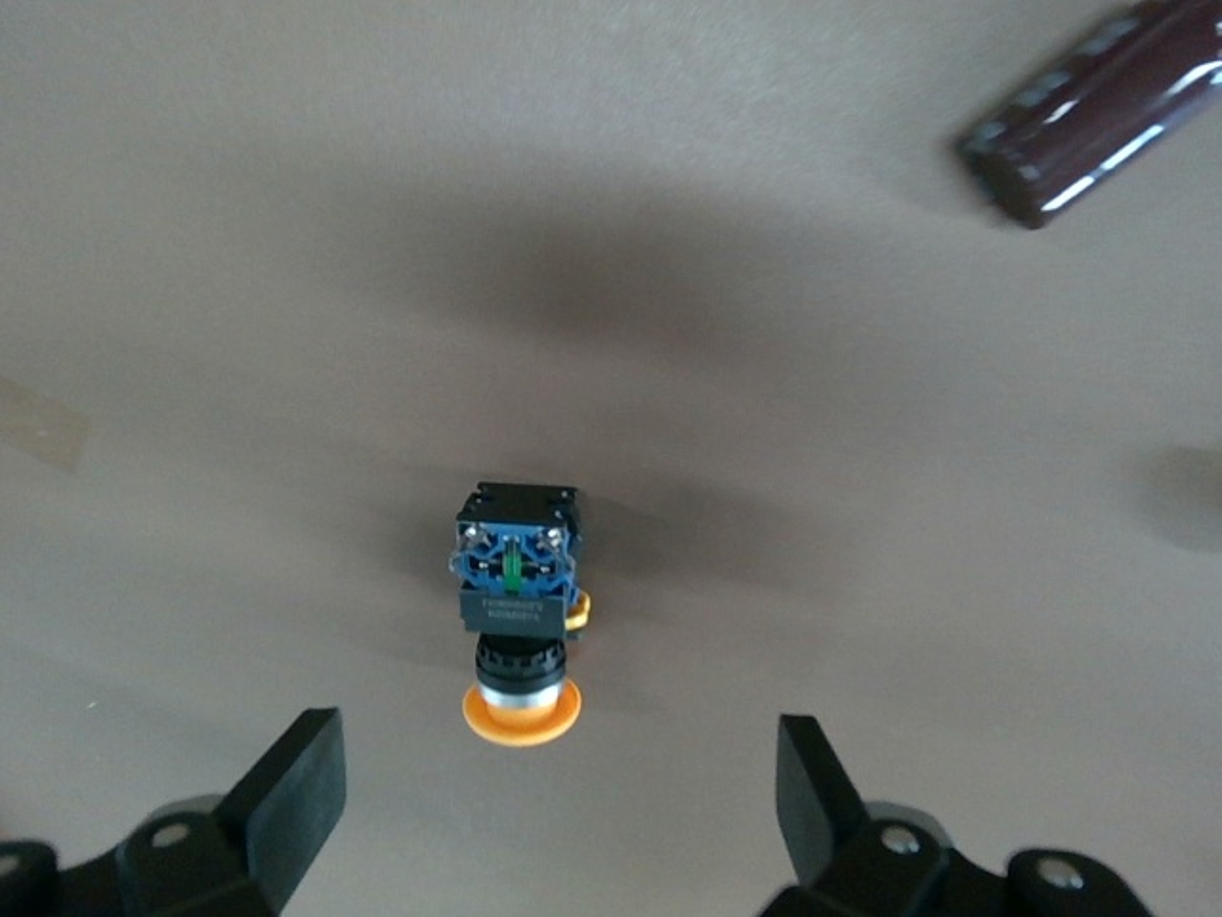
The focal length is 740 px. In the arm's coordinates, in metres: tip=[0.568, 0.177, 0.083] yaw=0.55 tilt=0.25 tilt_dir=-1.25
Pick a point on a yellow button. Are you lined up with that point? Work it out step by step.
Yellow button: at (516, 600)
Going straight down, the gripper lands at: (595, 550)
Error right in the picture ≈ -0.021 m
Error up in the picture ≈ -0.002 m
Picture right, in the arm's axes = (cos(yaw), sin(yaw)) = (cos(0.55), sin(0.55)) = (0.853, 0.523)
Picture up, in the arm's axes = (-sin(yaw), cos(yaw)) = (-0.523, 0.853)
Move = error right * picture right + error up * picture up = -0.021 * (0.853, 0.523) + (-0.002) * (-0.523, 0.853) = (-0.017, -0.013) m
Goal = tip + move = (0.568, 0.177) + (-0.017, -0.013) = (0.551, 0.164) m
Length of the move = sqrt((-0.017)^2 + (-0.013)^2) = 0.021 m
Lined up (within 0.02 m)? 0.021 >= 0.02, so no
